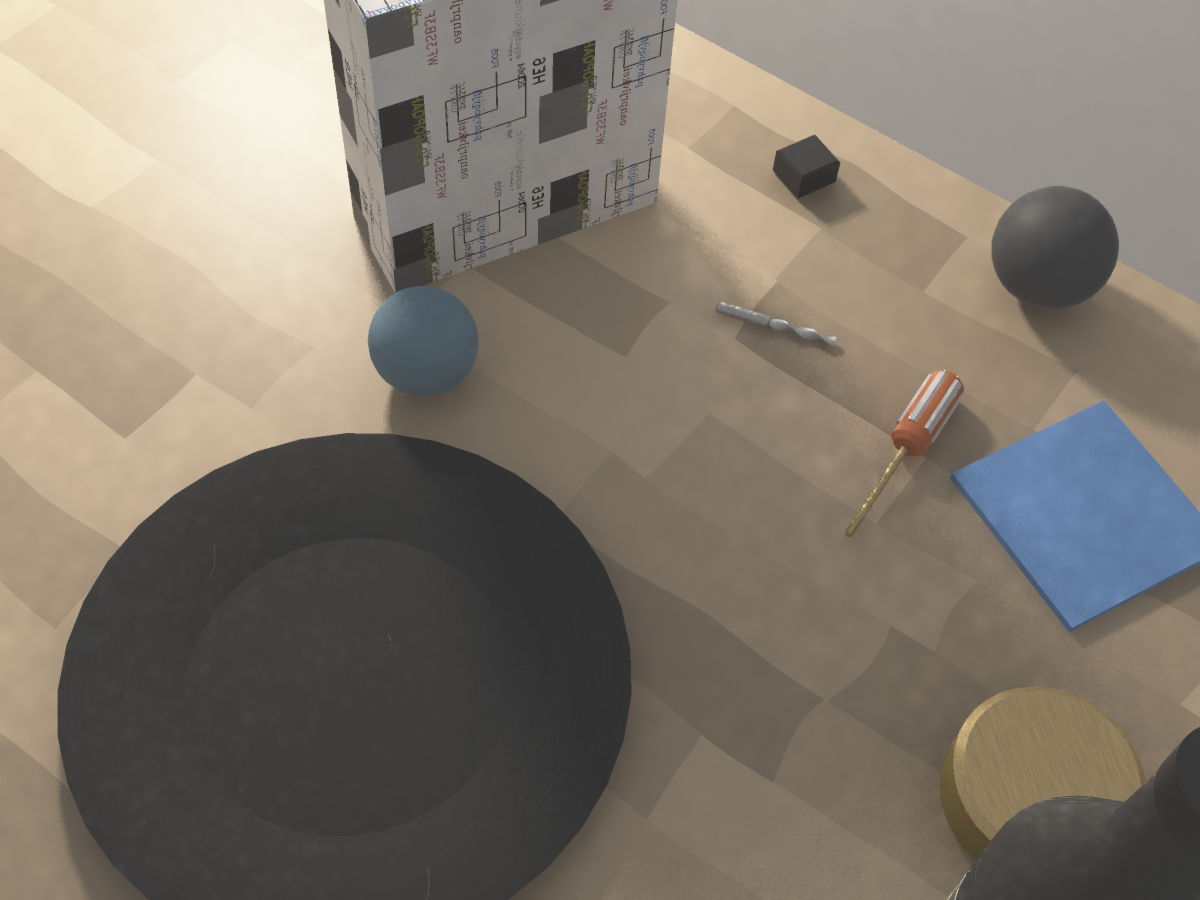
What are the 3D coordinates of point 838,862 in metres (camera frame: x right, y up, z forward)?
(0.106, -0.183, 0.693)

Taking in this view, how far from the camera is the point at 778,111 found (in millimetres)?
944

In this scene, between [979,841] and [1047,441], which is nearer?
[979,841]

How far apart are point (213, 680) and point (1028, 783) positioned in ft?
1.22

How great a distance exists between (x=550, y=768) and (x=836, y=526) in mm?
196

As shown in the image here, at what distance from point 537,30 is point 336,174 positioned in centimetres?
20.3

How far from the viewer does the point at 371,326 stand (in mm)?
794

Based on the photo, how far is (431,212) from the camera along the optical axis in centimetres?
81.5

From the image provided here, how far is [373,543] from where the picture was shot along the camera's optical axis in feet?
2.52

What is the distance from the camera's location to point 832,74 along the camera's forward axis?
1275 mm

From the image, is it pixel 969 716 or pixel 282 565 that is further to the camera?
pixel 282 565

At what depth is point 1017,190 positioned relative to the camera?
1.24m

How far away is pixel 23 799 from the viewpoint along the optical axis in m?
0.69

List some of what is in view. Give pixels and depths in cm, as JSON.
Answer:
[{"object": "plate", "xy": [345, 680], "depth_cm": 72.7}, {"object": "screwdriver", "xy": [917, 428], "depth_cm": 79.8}]

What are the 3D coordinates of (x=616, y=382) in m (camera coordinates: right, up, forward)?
(0.009, 0.036, 0.830)

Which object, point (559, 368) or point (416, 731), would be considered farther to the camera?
point (559, 368)

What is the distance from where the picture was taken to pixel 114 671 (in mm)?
716

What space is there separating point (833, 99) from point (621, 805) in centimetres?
76.5
